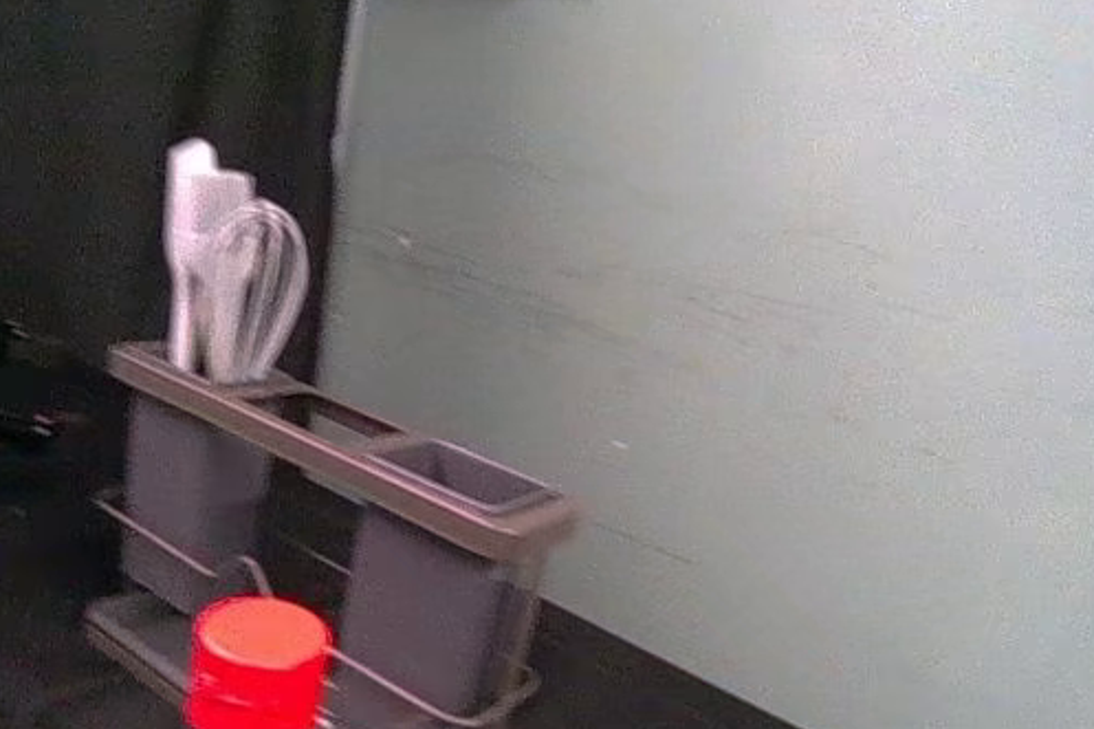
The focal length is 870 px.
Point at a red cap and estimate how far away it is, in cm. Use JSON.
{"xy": [260, 648], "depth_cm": 18.0}
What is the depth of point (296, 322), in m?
1.06
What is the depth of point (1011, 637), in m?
0.70
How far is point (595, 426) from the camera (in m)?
0.89
